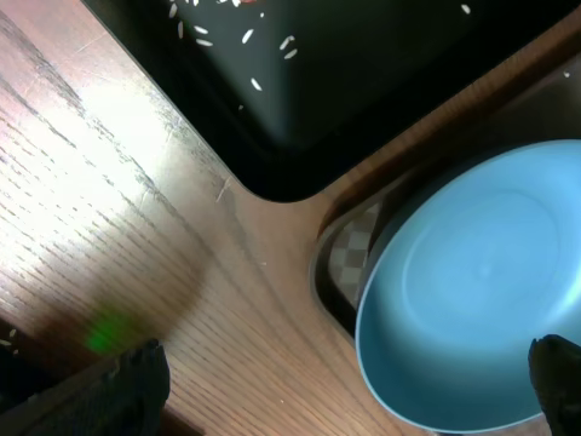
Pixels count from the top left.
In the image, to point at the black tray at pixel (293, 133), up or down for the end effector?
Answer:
up
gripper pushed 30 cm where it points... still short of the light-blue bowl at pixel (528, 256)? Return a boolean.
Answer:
false
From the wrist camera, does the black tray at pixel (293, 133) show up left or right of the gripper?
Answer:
left
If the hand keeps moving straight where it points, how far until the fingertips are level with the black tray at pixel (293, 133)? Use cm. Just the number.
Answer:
13.4
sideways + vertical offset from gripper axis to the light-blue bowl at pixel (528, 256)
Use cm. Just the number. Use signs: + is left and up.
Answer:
(-12.5, -7.0)
